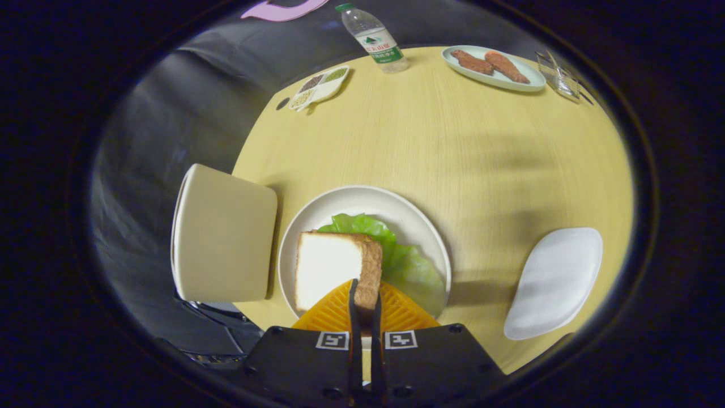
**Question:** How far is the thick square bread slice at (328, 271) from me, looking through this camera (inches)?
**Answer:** About 6.0 inches from the camera.

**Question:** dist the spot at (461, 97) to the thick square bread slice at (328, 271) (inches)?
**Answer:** About 12.7 inches.

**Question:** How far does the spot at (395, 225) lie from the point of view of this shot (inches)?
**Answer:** Its depth is about 7.9 inches.

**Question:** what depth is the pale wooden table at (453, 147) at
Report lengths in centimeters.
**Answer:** About 20.1 centimeters.

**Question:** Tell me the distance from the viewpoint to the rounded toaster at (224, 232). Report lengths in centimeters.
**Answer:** Somewhere near 19.9 centimeters.

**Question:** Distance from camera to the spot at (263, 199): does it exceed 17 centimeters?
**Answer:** yes

